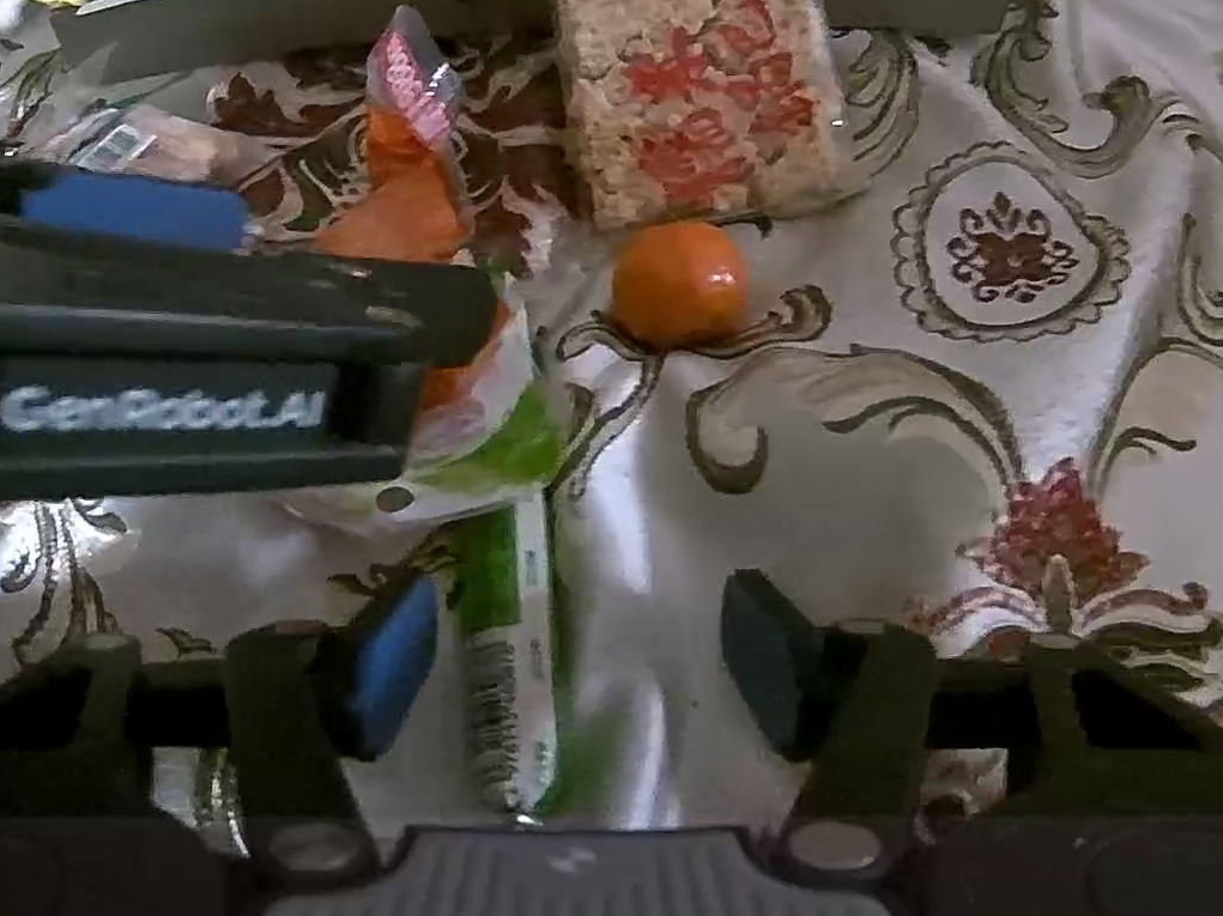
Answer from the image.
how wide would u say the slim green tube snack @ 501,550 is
1.7 cm
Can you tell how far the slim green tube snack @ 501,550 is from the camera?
17.3 cm
